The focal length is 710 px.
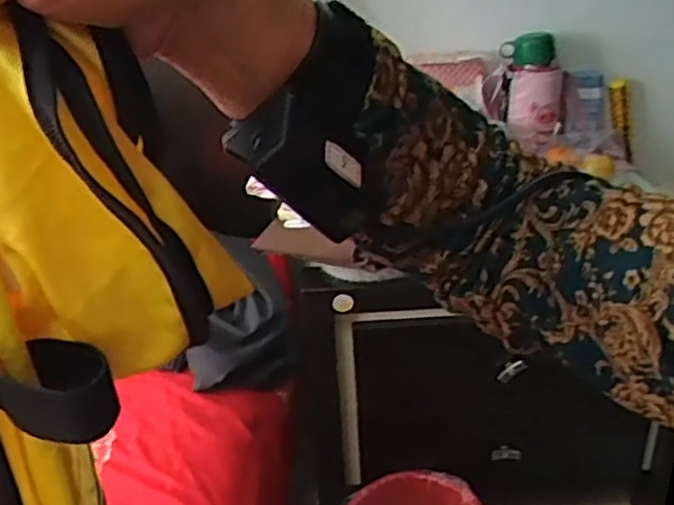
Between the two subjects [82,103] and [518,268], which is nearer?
[82,103]

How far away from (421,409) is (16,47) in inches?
34.25

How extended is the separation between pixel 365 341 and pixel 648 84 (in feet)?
2.162

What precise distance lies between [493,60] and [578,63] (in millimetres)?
146

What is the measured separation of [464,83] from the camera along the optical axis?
1.155 m

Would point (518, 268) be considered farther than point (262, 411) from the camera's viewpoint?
No

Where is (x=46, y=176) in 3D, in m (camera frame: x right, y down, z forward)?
(-0.099, -0.026, 0.241)

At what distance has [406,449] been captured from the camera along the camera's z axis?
105.0cm

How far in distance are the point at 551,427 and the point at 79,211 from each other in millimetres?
894

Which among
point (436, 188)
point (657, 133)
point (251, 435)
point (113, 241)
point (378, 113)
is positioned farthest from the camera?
point (657, 133)

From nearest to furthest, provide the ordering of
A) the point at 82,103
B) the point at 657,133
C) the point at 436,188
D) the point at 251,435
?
the point at 82,103
the point at 436,188
the point at 251,435
the point at 657,133

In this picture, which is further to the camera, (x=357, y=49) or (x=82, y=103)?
(x=357, y=49)

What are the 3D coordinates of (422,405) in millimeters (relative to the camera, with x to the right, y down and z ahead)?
(122, 218, 1010)

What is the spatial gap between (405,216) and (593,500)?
100.7cm

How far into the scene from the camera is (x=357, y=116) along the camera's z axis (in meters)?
0.296

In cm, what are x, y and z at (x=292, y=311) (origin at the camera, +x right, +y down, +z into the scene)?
(-6.0, 8.1, 96.3)

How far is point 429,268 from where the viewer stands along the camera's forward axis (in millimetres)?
368

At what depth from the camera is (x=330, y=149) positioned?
0.890 ft

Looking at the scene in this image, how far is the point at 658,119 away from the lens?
122.4 centimetres

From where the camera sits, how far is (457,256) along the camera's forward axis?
1.171ft

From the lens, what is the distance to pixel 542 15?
1.218 metres

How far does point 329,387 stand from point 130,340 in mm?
817

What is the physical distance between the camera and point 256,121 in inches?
10.22
